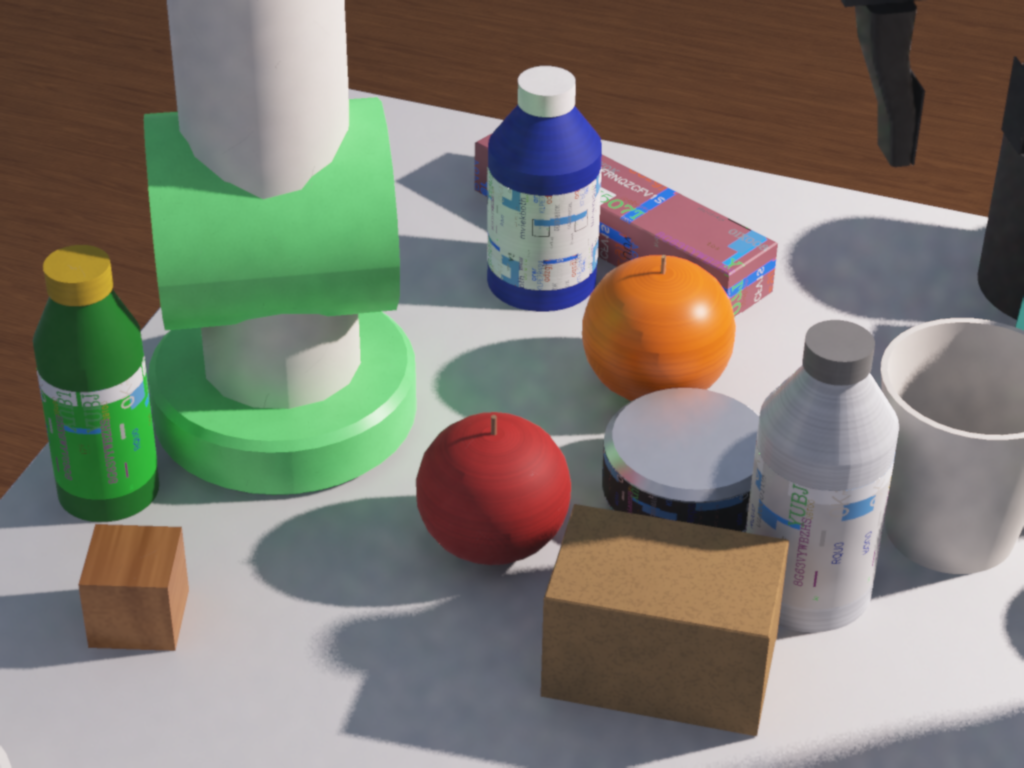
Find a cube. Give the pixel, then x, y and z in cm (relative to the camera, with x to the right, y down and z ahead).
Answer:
(134, 587), at (-16.8, 9.0, 93.5)

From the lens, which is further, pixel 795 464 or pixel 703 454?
pixel 703 454

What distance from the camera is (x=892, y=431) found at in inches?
36.35

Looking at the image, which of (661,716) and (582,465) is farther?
(582,465)

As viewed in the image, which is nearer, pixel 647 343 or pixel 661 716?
pixel 661 716

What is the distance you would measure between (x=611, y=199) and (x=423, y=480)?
0.28 metres

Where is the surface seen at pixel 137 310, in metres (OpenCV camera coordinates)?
(-0.425, -0.083, 2.393)

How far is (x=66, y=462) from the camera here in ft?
3.30

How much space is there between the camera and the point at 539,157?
1.11 m

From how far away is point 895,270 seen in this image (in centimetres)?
120.0

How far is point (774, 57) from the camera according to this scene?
2860mm

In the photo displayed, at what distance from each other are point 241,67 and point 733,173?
17.05 inches

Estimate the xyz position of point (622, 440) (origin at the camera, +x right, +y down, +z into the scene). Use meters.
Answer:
(0.054, 0.027, 1.025)

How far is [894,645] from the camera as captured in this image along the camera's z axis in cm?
96.8

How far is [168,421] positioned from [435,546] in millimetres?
148

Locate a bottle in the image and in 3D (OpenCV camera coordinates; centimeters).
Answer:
(94, 390), at (-19.3, 0.3, 97.6)

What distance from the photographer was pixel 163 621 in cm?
94.8

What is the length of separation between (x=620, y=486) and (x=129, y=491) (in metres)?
0.24

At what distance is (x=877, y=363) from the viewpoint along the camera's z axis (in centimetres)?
113.3
